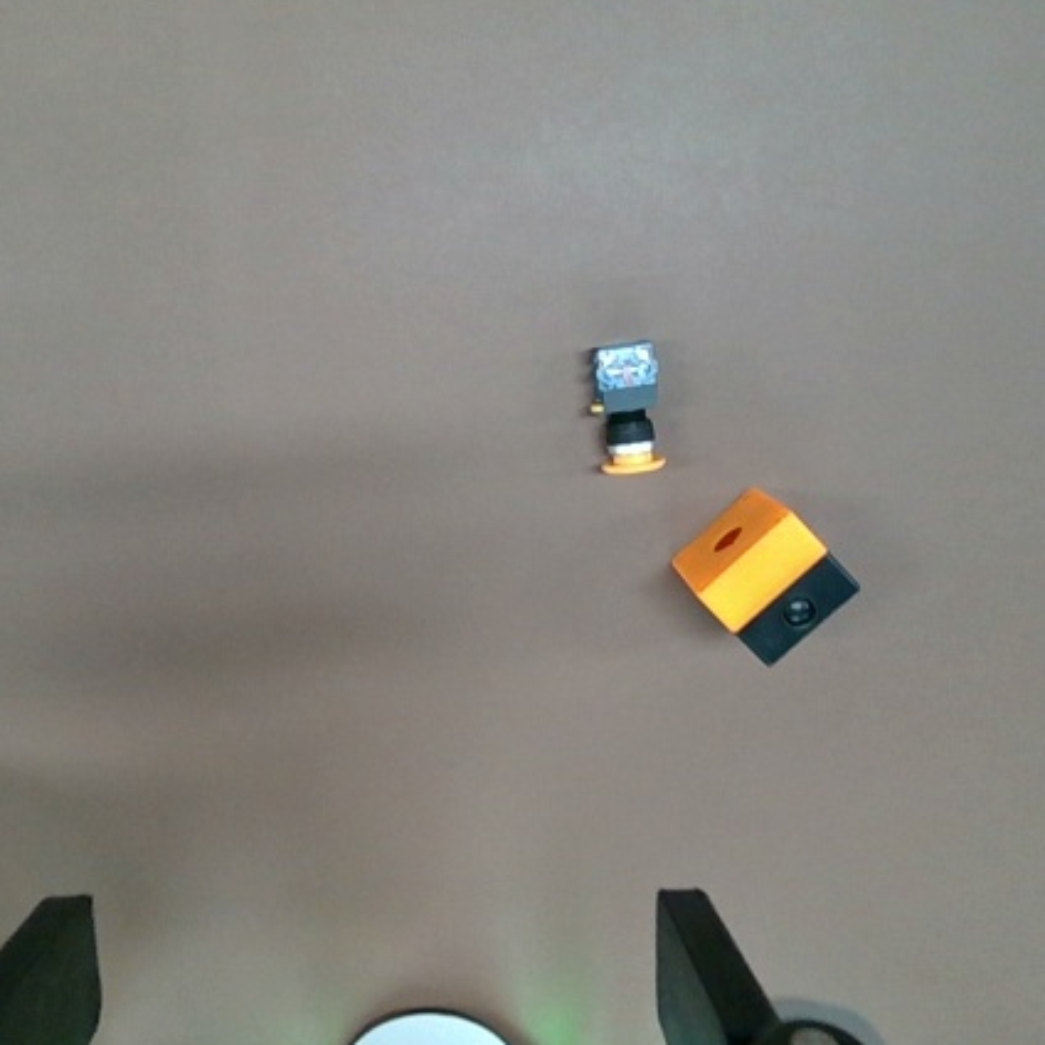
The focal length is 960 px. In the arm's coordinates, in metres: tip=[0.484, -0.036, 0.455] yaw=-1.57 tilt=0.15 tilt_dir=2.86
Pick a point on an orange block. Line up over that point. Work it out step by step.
Orange block: pixel (760, 548)
Spot straight below the gripper: (445, 469)
Gap right in the image ≈ 0.179 m
Gap up in the image ≈ -0.033 m
Image right, in the arm's axes = (cos(yaw), sin(yaw)) = (cos(-1.57), sin(-1.57)) = (0.001, -1.000)
Image up, in the arm's axes = (-sin(yaw), cos(yaw)) = (1.000, 0.001)
Move = gap right × image right + gap up × image up = 0.179 × (0.001, -1.000) + (-0.033) × (1.000, 0.001) = (-0.033, -0.179) m
New position = tip + move = (0.484, -0.036) + (-0.033, -0.179) = (0.451, -0.215) m
Distance to move = √((-0.033)² + (-0.179)²) = 0.182 m
Lined up to begin with (within 0.02 m)? 0.182 ≥ 0.02, so no
